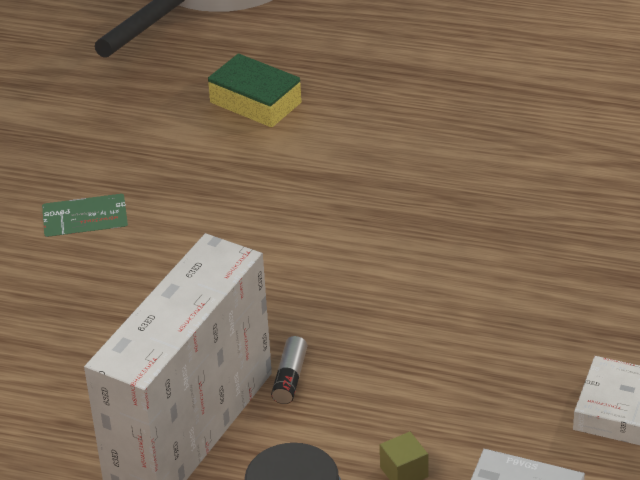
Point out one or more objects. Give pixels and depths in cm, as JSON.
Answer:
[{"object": "sponge", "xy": [254, 90], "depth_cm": 205.4}, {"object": "card", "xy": [84, 215], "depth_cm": 195.8}]

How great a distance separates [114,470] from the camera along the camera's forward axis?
1.645 metres

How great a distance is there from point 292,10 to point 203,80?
168 mm

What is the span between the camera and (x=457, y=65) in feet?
7.009

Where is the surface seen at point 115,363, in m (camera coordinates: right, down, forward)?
(-0.171, 0.103, 1.573)

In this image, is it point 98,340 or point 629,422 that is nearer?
point 629,422

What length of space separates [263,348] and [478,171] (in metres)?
0.377

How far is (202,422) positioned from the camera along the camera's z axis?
5.471ft

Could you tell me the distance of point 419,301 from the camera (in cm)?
184.0

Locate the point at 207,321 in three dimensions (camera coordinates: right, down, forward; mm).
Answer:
(-96, 70, 1615)

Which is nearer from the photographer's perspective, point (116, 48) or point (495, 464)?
point (495, 464)

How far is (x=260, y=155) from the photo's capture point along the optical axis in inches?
79.70

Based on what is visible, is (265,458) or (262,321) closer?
(265,458)

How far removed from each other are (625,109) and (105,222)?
581 mm

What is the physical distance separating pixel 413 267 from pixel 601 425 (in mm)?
285

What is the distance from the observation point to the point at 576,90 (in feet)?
6.864

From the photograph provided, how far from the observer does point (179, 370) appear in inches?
62.82

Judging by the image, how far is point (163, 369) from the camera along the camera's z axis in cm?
156.8
